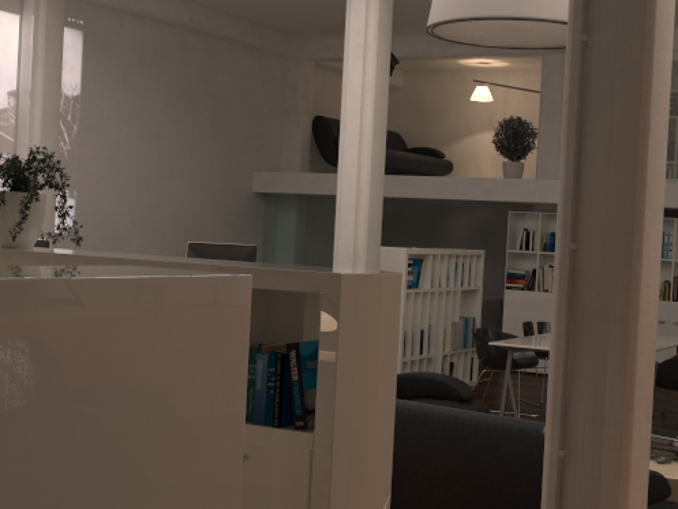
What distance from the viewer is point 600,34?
5.45 metres

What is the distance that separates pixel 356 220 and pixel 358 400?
840cm

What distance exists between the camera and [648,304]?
18.1 ft

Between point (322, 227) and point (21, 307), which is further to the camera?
point (322, 227)

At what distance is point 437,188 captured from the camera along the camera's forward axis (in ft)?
61.7

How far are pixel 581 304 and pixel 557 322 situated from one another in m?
0.14

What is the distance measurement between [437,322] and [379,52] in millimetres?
3597

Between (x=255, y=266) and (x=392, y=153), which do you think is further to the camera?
(x=392, y=153)

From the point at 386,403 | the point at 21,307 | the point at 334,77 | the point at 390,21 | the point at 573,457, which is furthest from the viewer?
the point at 334,77

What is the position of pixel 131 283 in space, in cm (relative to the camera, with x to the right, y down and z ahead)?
(-61, 9, 362)

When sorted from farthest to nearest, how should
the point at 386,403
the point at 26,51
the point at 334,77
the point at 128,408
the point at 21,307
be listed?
the point at 334,77 > the point at 26,51 > the point at 386,403 > the point at 128,408 > the point at 21,307

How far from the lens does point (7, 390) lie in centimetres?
320

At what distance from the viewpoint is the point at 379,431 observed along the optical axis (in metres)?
5.10

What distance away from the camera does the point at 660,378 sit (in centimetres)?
1253

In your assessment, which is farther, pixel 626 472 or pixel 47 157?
pixel 47 157

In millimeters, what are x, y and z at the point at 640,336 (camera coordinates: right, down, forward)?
(1365, 371, 5424)

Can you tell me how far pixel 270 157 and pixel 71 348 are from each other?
17.6 m

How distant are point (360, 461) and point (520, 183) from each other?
13557 millimetres

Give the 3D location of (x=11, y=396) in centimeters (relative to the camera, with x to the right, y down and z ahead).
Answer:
(-86, 37, 322)

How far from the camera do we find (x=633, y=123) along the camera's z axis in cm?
537

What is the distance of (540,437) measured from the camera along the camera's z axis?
6.18 meters

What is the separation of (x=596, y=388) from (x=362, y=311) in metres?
1.26

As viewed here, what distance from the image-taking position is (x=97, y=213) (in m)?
17.1
